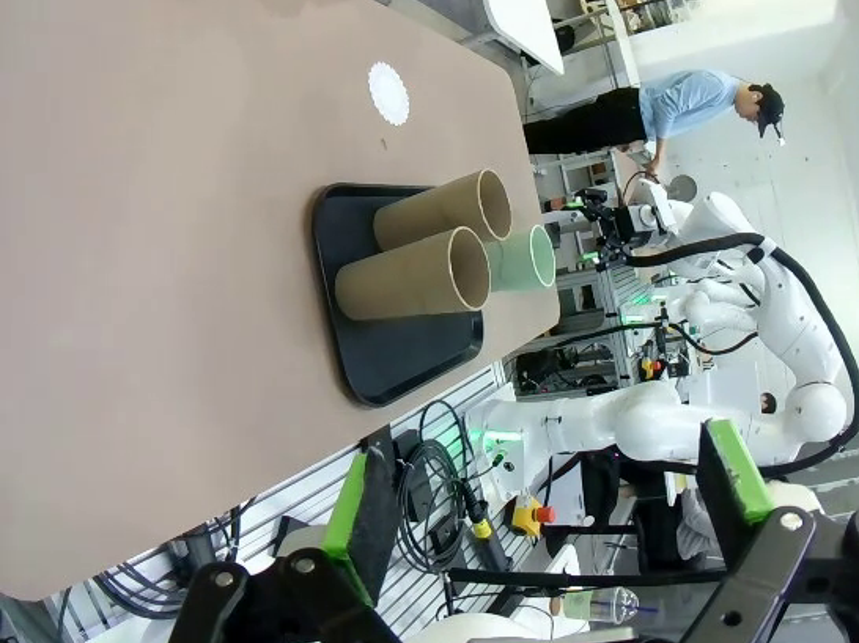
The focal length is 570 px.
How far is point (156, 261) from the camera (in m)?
0.411
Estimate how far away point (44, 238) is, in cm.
31.5
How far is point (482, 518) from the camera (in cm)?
101.7
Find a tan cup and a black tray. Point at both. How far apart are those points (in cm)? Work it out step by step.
Tan cup: at (435, 274), depth ≈ 54.9 cm
Black tray: at (394, 356), depth ≈ 69.4 cm
Offset across the image ≈ 12.4 cm
Depth offset = 69.4 - 54.9 = 14.5 cm
Total distance = sqrt(offset across the image^2 + depth offset^2) = sqrt(12.4^2 + 14.5^2) = 19.1 cm
